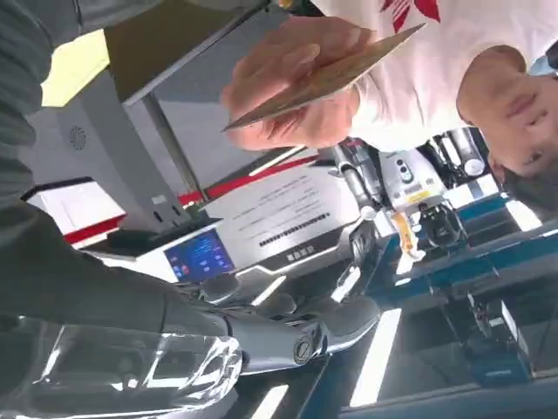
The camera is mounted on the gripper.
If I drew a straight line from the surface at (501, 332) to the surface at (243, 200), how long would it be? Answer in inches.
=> roughly 266.6 in
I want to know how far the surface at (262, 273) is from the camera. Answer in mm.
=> roughly 8641 mm
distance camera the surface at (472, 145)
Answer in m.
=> roughly 1.860 m
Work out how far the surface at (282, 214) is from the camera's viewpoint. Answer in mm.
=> roughly 8229 mm
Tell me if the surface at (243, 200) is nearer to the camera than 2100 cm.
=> yep
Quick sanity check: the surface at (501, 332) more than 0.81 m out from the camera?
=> yep
